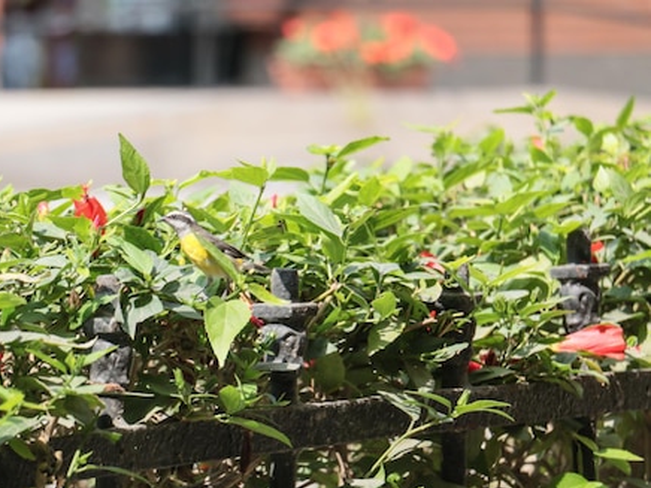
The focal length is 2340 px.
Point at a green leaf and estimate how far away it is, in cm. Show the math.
Pixel: (347, 146)
Edges: (311, 152), (387, 139)
Span in pixels = √((387 - 311)² + (152 - 139)²) = 77 px
Real span ≈ 6.7 cm
Distance = focal length × real span / span in pixels = 2340 × 6.7 / 77 = 203.6 cm
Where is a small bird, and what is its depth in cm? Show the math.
Pixel: (202, 246)
Edges: (164, 217), (263, 270)
Span in pixels = √((263 - 164)² + (270 - 217)²) = 112 px
Real span ≈ 8.8 cm
Distance = focal length × real span / span in pixels = 2340 × 8.8 / 112 = 183.9 cm
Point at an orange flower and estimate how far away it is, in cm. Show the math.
Pixel: (596, 342)
Edges: (554, 343), (624, 341)
Span in pixels = √((624 - 554)² + (343 - 341)²) = 70 px
Real span ≈ 6.0 cm
Distance = focal length × real span / span in pixels = 2340 × 6.0 / 70 = 200.6 cm
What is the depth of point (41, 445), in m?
1.69
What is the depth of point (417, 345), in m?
1.92
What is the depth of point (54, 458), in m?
1.70
